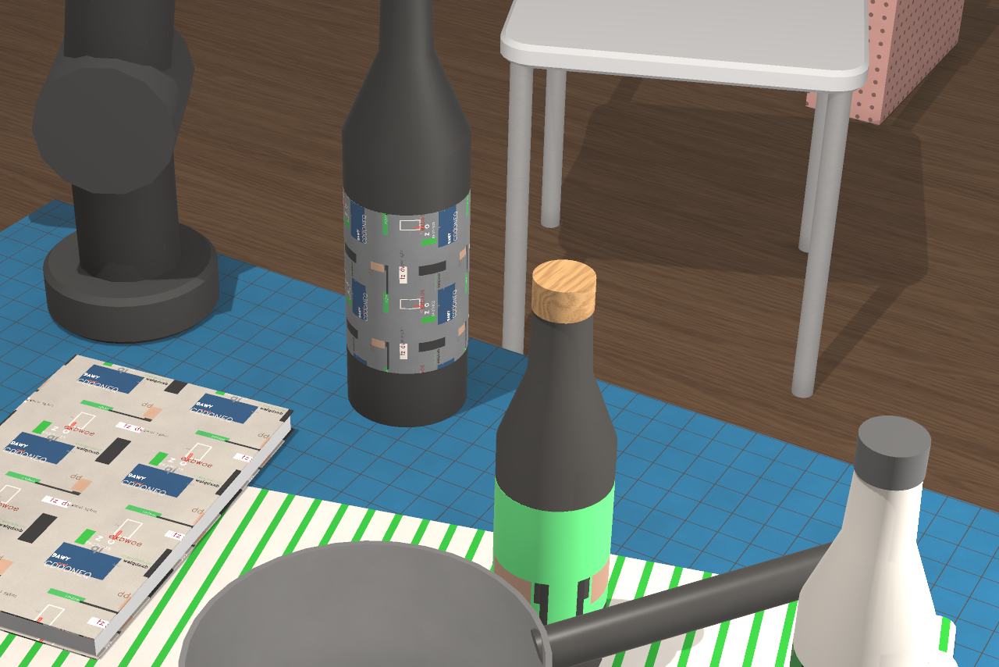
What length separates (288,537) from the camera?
1.11 metres

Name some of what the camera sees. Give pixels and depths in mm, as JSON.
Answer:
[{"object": "book", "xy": [115, 494], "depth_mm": 1118}]

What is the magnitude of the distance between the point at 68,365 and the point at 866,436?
0.60 metres

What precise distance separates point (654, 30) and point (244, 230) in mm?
777

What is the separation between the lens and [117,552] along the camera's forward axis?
1074 millimetres

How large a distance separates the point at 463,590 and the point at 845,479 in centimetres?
31.6

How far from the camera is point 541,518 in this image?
953mm

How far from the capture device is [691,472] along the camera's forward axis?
3.861 ft

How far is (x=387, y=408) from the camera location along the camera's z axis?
1.20 m

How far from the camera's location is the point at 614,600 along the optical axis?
1072 mm

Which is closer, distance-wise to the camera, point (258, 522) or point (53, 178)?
point (258, 522)

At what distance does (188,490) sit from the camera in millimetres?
1122

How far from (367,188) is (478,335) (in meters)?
1.50

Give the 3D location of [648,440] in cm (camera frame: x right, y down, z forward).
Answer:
(9.2, 6.6, 120.3)

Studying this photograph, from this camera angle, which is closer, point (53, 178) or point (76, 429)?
point (76, 429)

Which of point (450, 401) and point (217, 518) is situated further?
point (450, 401)

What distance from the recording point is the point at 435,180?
44.17 inches

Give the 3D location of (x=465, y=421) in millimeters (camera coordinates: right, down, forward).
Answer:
(-21, 55, 1216)
